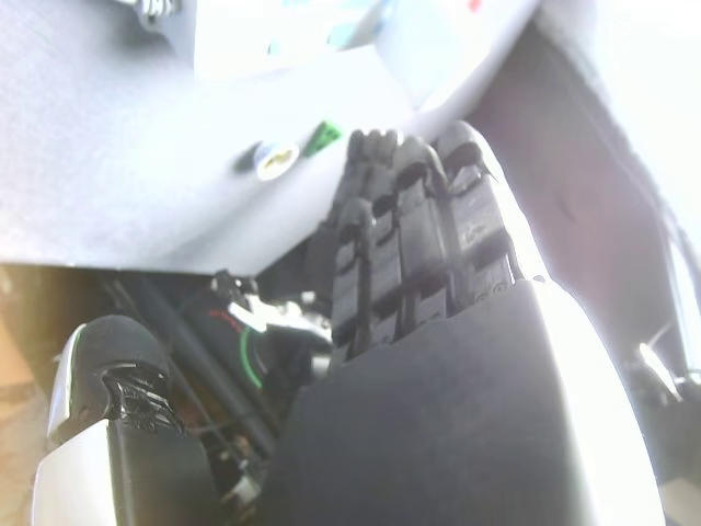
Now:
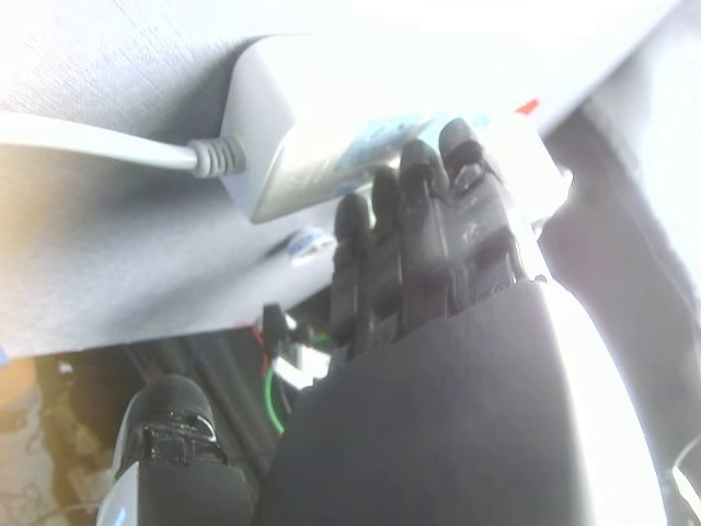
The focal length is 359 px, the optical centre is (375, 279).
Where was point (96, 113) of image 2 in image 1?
out of view
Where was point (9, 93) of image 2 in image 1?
out of view
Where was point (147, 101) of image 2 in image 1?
out of view
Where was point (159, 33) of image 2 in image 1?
out of view
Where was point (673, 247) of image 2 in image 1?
[635, 149]
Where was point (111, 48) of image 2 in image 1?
out of view
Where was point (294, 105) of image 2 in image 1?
out of view
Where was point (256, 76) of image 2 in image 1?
out of view
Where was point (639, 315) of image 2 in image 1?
[609, 220]
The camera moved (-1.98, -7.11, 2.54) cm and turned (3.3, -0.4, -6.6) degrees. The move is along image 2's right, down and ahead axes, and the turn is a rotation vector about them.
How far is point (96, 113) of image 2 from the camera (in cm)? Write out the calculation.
Match in image 1: out of view, so can't triangulate
Depth by eye ≈ 9.8 cm
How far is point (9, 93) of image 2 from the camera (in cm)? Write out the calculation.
Match in image 1: out of view, so can't triangulate
Depth by eye ≈ 8.0 cm
